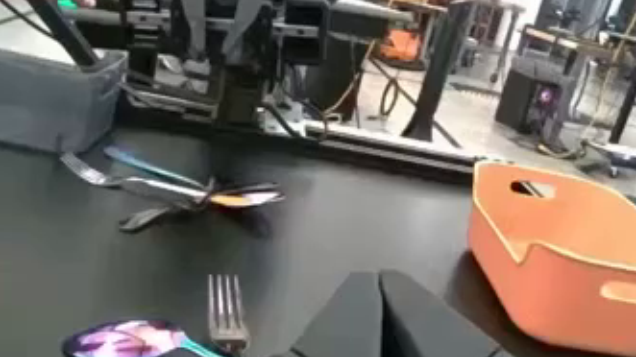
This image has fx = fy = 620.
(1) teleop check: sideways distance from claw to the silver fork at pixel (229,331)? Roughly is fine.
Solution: 59 mm left.
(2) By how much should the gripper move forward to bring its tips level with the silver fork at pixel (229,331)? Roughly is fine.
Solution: Roughly 230 mm.
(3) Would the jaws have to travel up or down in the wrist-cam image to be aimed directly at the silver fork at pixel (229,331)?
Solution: Down.
